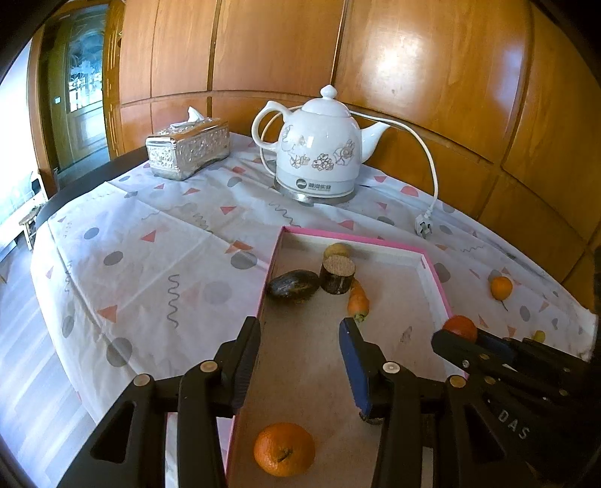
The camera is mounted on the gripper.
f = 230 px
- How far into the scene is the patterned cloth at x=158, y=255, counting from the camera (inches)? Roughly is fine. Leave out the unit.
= 10
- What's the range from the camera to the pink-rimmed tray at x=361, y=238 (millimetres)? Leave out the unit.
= 267
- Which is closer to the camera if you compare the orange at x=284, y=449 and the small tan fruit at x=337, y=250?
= orange
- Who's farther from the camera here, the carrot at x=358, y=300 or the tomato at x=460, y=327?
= carrot
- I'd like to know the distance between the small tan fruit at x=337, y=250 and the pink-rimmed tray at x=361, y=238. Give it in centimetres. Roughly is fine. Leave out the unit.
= 4
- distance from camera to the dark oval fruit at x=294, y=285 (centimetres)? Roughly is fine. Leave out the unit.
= 20
